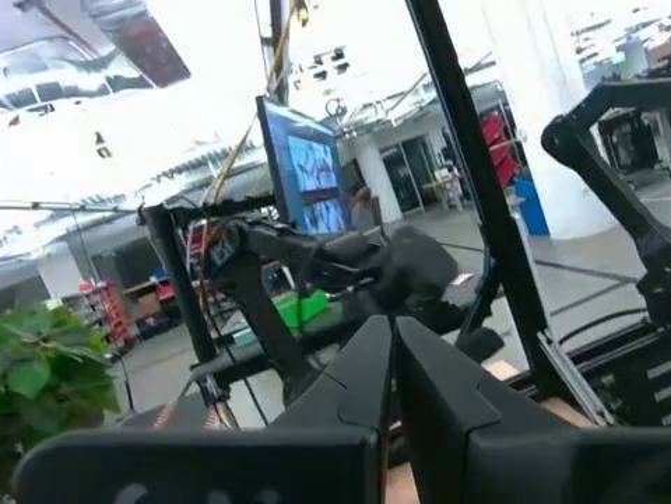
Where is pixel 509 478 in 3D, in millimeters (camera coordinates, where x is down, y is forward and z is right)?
(23, 46, 18)

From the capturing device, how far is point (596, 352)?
0.732 metres

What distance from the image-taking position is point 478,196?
0.669m

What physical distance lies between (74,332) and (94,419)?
0.078 m

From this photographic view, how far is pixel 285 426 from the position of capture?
56mm

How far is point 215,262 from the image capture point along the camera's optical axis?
26.80 inches

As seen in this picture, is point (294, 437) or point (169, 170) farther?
point (169, 170)

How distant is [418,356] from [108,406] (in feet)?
1.349

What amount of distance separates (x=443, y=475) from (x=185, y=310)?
109.8cm

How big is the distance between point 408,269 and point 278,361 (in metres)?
0.320

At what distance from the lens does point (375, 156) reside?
488.5cm

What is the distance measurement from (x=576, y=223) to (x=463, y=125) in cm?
397.5

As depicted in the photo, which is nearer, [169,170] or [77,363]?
[77,363]

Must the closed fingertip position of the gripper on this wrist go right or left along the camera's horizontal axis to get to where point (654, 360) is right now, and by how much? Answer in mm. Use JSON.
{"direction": "right", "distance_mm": 502}

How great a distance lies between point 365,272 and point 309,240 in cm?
10.0

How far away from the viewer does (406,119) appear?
4.846 meters

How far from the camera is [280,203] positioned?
87.9 cm

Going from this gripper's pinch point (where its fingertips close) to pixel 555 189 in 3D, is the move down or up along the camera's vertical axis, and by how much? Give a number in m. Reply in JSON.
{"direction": "up", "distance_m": 0.585}

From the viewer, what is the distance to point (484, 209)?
0.669 metres

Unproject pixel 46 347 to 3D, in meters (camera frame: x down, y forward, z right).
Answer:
(0.077, 0.368, -0.232)

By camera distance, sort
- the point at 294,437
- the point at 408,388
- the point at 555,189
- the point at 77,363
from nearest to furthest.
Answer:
the point at 294,437
the point at 408,388
the point at 77,363
the point at 555,189

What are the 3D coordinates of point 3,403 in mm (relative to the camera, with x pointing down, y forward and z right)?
(111, 335, -243)

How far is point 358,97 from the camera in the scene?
4806mm

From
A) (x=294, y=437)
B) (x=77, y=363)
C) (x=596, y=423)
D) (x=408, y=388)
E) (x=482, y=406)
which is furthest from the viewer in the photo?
(x=596, y=423)

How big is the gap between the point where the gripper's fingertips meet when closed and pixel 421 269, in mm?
342

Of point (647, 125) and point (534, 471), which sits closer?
point (534, 471)

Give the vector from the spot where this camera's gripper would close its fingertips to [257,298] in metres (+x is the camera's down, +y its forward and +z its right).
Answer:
(0.051, 0.578, -0.130)
